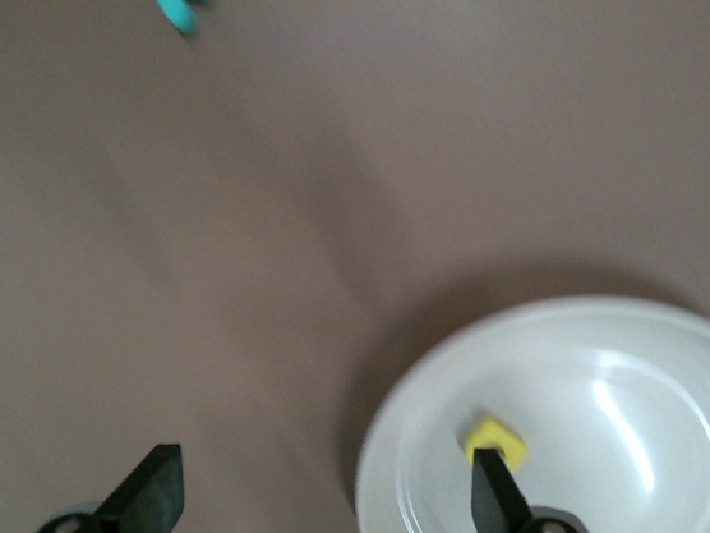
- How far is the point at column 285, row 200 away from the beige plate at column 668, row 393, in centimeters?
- 19.0 cm
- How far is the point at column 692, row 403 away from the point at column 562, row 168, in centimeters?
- 11.9 cm
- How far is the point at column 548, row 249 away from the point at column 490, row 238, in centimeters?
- 2.5 cm
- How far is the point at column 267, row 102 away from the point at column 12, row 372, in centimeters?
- 20.0 cm
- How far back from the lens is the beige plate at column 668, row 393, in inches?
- 8.3 in
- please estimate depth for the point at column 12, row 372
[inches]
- 10.4 in
